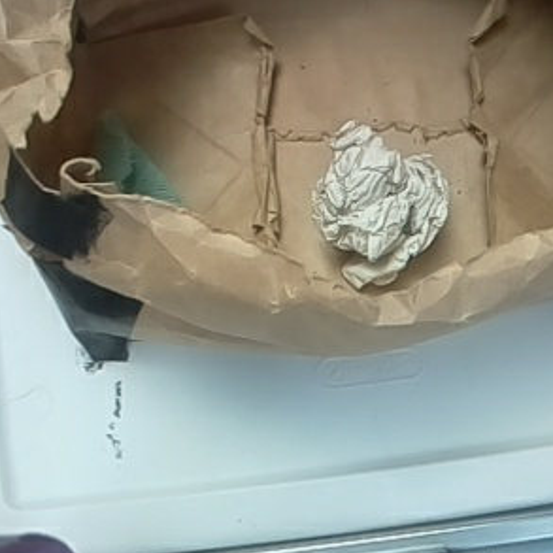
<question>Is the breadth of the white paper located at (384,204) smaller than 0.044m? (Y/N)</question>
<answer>N</answer>
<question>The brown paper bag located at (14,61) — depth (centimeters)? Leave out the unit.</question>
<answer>19.9</answer>
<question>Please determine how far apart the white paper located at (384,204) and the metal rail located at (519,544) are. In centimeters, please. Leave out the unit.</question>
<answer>16.8</answer>
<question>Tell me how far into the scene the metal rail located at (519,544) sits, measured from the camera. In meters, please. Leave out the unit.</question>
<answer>0.288</answer>
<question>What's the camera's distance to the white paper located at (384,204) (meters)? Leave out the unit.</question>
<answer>0.267</answer>
